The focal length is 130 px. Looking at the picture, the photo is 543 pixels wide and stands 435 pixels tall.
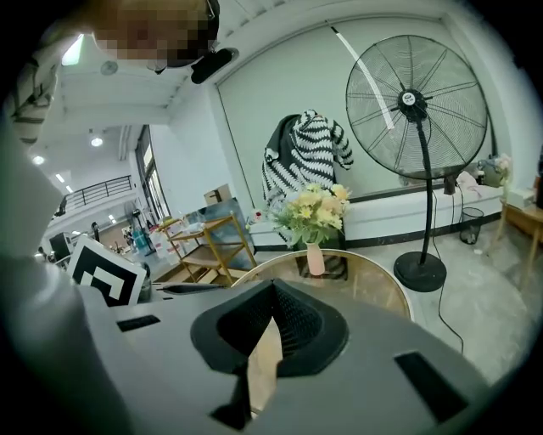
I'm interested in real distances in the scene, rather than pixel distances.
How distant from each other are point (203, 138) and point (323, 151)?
5.314 feet

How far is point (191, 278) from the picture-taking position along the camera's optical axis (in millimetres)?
1247

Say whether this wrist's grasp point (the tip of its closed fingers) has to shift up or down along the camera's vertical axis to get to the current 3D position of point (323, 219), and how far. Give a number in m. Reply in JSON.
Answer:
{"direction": "up", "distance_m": 0.047}

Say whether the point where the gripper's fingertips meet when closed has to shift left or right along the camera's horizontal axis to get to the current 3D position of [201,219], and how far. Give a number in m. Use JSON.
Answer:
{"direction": "left", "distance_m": 0.662}

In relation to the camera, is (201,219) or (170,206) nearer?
(201,219)

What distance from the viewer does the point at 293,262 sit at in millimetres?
533

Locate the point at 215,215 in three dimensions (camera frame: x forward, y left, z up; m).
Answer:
(1.183, 0.561, 0.019)

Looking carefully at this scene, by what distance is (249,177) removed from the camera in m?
1.552

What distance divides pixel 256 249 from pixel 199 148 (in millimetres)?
1596

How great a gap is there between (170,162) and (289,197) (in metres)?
2.682

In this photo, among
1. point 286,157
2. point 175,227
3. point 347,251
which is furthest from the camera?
point 175,227

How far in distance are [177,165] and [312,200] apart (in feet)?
8.217

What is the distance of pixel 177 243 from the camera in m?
1.545

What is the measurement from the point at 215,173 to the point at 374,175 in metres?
1.789

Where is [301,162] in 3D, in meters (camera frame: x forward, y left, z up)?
(0.640, -0.148, 0.289)

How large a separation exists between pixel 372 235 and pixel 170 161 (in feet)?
10.655

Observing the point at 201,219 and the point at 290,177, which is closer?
the point at 290,177

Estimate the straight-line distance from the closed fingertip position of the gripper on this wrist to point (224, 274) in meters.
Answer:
1.342

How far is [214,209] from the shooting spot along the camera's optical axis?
1178 mm

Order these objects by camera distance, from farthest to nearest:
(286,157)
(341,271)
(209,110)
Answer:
1. (209,110)
2. (286,157)
3. (341,271)

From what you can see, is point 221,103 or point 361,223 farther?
point 221,103

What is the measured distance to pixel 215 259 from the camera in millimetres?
803

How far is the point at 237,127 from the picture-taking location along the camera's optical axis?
1.375m

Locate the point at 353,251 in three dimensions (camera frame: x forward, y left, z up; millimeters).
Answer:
(1074, -751, -318)

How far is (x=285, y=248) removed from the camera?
1461 mm

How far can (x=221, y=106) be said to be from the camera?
1343mm

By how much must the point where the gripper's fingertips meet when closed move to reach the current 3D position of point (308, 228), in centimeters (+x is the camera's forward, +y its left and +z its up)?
(20.4, -9.3, 2.4)
